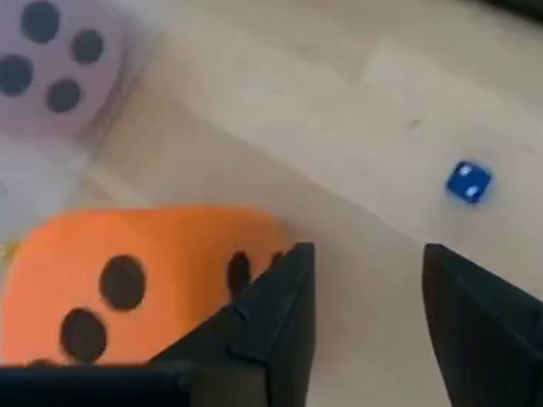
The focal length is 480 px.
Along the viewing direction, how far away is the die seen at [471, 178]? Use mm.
184
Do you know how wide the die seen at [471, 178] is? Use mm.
14
